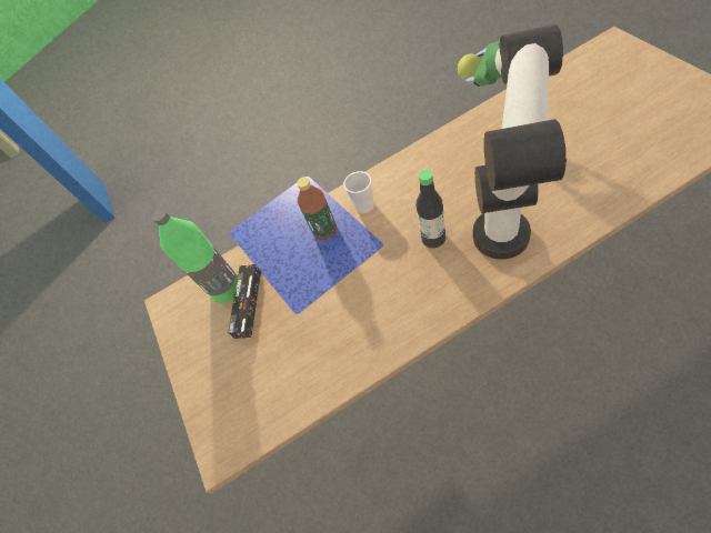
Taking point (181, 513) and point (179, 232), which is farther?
point (181, 513)

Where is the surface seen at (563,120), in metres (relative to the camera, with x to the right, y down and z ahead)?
(0.567, -0.398, 1.264)

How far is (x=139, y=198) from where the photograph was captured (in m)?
2.39

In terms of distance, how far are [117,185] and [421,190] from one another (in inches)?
81.51

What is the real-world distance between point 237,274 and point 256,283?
6.8 centimetres

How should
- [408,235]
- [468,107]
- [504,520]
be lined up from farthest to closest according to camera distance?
[468,107] > [504,520] > [408,235]

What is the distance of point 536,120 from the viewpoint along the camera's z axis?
0.77m

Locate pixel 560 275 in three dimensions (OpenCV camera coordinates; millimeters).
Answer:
(739, 34, 1674)

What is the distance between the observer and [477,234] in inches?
42.94

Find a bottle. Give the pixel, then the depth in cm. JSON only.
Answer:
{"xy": [316, 210], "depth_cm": 112.2}

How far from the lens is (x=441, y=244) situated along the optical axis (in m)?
1.14

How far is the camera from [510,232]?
1.04 meters

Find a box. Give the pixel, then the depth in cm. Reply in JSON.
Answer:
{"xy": [244, 302], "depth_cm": 112.6}

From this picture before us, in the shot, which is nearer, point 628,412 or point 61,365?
point 628,412

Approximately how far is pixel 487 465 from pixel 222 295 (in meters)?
0.93

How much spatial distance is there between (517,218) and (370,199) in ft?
1.23

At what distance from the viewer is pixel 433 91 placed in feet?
7.67

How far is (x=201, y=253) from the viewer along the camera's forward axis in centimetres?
103.2

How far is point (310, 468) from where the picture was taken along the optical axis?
1.51m

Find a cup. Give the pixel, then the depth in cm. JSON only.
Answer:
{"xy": [363, 197], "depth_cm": 117.8}
